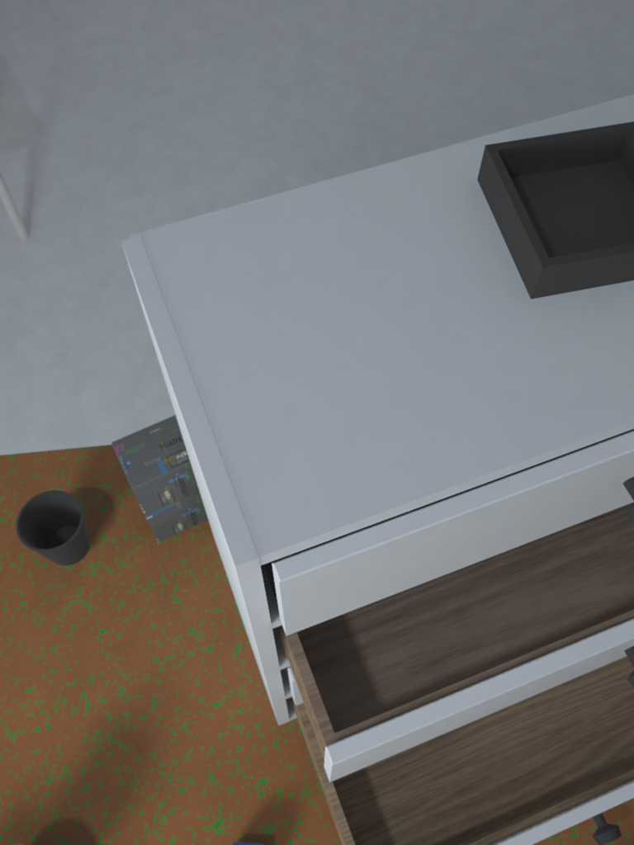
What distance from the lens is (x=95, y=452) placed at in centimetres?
105.3

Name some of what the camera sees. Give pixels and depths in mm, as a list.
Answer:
- box (162, 478): 862 mm

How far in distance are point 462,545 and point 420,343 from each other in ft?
0.432

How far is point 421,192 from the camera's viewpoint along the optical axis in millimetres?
551

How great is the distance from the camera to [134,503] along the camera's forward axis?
1.017 metres

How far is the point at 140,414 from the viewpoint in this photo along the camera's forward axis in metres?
2.028

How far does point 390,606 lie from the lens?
2.193 feet

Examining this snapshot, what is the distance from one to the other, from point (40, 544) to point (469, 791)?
1.865 feet

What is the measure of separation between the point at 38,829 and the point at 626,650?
63.4 cm

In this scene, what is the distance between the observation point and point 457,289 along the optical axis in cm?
50.8

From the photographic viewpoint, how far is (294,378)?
0.475 metres

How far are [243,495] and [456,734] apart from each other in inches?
21.94

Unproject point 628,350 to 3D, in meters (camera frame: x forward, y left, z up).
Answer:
(0.485, -0.192, 0.044)

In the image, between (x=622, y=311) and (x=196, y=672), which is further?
(x=196, y=672)

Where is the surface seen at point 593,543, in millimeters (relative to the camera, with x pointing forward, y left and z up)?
(696, -244, -107)

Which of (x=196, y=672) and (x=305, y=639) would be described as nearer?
(x=305, y=639)

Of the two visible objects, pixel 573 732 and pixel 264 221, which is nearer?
pixel 264 221

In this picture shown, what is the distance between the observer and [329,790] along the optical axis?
29.69 inches
